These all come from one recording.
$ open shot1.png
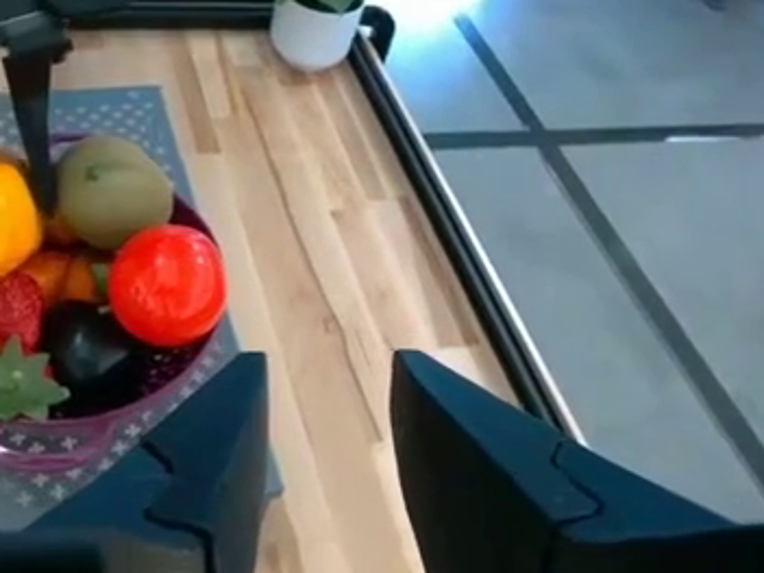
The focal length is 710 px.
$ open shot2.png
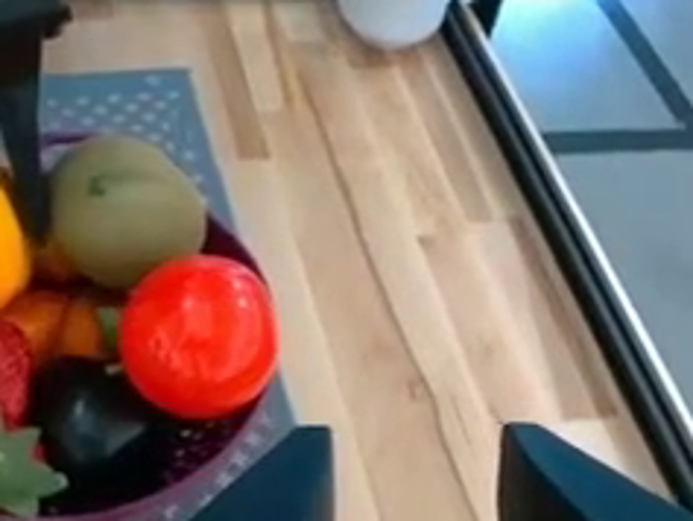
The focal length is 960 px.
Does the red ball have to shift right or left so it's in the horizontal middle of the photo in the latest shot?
right

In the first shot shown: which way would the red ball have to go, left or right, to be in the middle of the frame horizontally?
right

